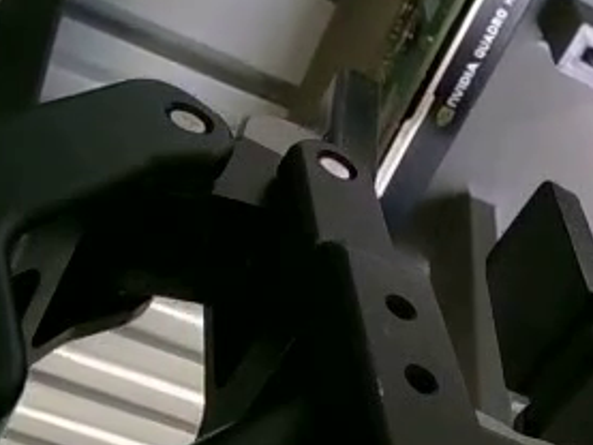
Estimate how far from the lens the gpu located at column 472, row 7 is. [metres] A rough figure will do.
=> about 0.17 metres
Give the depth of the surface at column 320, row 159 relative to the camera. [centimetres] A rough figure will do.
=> about 12 centimetres
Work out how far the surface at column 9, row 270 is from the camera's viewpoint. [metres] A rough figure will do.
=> about 0.08 metres
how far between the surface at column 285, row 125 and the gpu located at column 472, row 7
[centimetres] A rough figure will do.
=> about 6 centimetres
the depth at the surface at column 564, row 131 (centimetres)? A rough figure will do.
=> about 26 centimetres
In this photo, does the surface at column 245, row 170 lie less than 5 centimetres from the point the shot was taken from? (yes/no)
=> no
